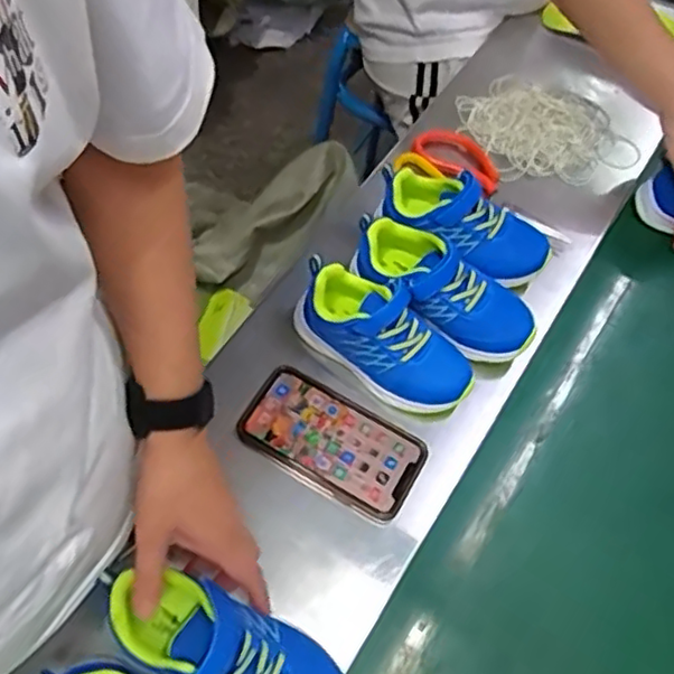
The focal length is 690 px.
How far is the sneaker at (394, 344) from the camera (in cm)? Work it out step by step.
Edges: (309, 262), (473, 385)
True size parallel to the image plane ≈ 17.8 cm
Size in pixels = √((473 - 309)² + (385 - 262)²) = 205 px
Depth = focal length × true size / size in pixels = 690 × 17.8 / 205 = 59.9 cm
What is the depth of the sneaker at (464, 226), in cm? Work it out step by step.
Edges: (382, 170), (546, 262)
True size parallel to the image plane ≈ 18.1 cm
Size in pixels = √((546 - 382)² + (262 - 170)²) = 188 px
Depth = focal length × true size / size in pixels = 690 × 18.1 / 188 = 66.4 cm
